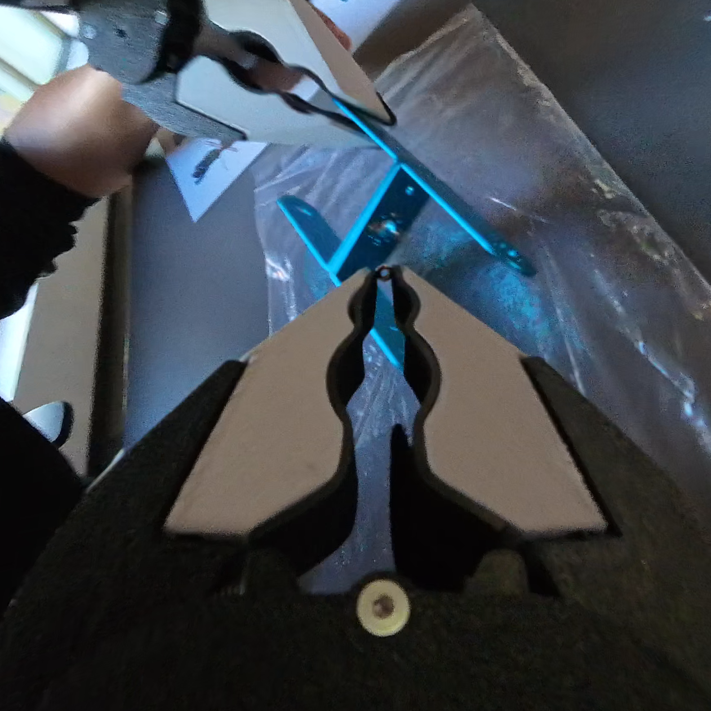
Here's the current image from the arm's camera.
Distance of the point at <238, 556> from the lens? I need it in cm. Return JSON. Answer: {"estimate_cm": 6.5}
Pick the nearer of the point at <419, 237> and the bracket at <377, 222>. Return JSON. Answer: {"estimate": "bracket at <377, 222>"}
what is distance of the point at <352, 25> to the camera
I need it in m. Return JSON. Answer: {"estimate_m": 0.320}
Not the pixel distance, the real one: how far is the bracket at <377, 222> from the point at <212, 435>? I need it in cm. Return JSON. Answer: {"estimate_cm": 12.3}
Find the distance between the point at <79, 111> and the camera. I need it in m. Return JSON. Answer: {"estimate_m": 0.360}
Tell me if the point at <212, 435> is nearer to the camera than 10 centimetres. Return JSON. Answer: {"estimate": true}
